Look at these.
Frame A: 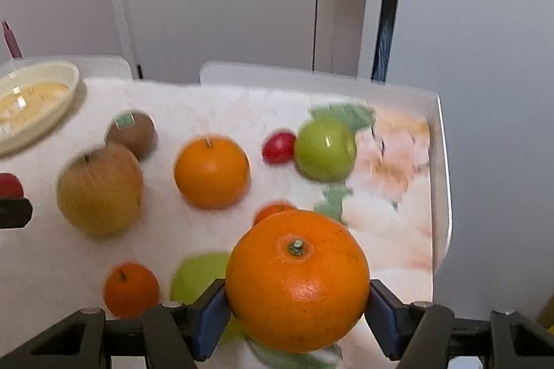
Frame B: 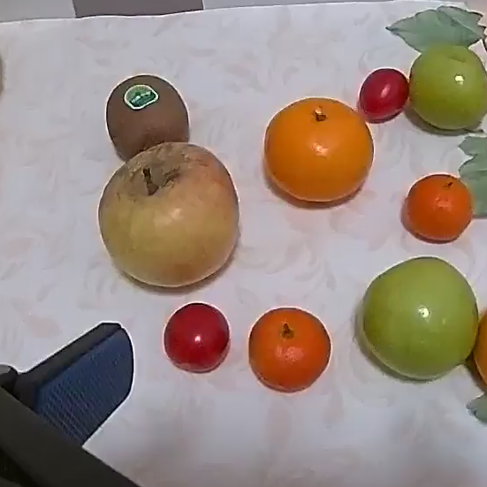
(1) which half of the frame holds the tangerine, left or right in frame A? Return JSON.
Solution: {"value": "left"}
